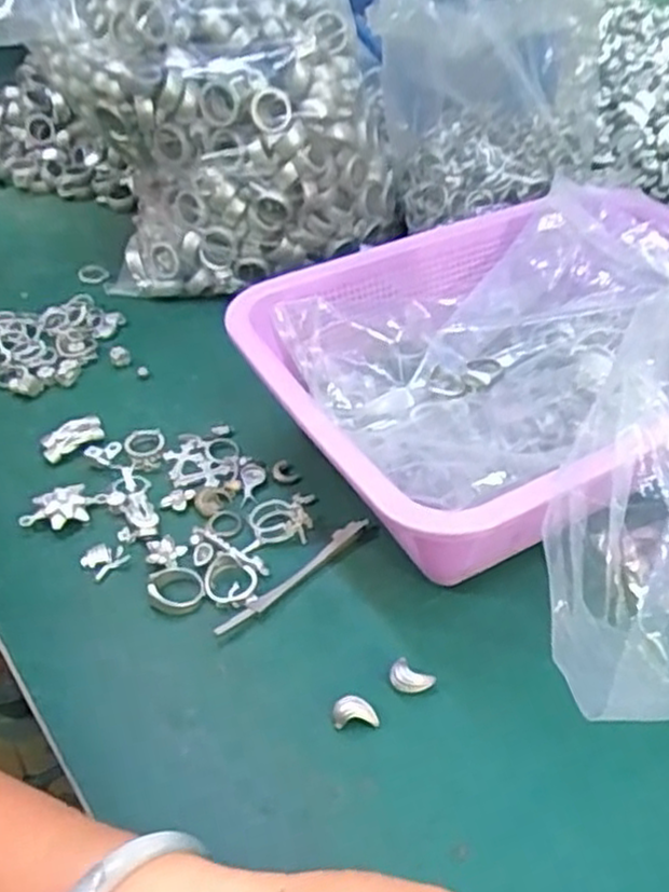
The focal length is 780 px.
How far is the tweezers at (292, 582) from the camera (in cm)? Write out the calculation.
Edges: (217, 637), (367, 519)
Actual size across the line of sight: about 9.7 cm
Apparent size = sqrt((367 - 217)^2 + (637 - 519)^2) = 191 px
Distance = focal length * actual size / apparent size = 780 * 9.7 / 191 = 39.6 cm
